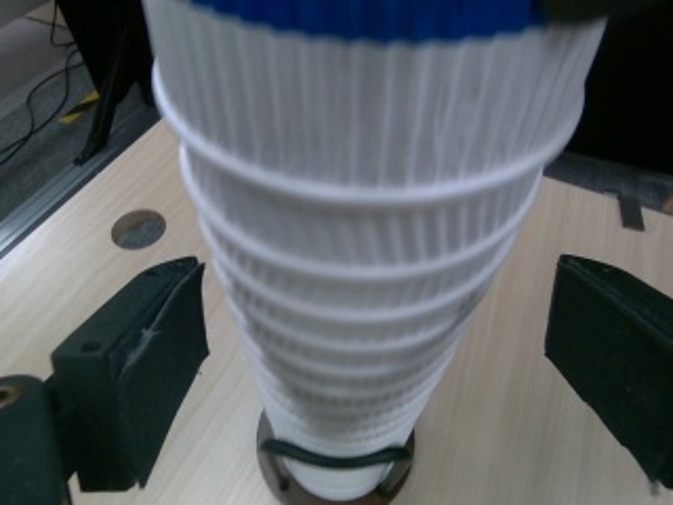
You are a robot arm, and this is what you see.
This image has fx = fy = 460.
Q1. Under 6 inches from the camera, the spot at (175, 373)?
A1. Yes.

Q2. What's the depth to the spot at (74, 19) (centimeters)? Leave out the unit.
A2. 123.8

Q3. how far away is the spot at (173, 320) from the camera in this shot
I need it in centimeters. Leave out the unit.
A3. 8.4

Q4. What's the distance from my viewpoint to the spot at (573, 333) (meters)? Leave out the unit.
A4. 0.077

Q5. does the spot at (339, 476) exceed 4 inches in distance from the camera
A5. Yes.

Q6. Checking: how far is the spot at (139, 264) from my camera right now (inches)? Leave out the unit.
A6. 15.8

